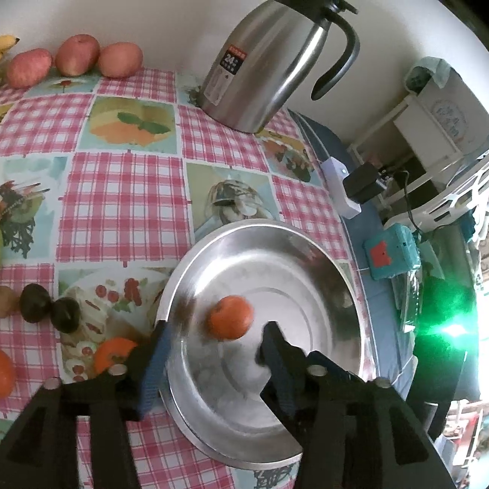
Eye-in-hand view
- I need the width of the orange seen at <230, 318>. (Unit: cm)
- 3.5 cm, roughly.
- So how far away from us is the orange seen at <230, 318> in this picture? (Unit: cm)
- Maybe 17.0 cm.
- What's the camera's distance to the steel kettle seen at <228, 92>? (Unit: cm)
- Close to 25.4 cm.
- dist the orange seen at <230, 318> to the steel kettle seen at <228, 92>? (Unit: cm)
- It's about 29.0 cm.
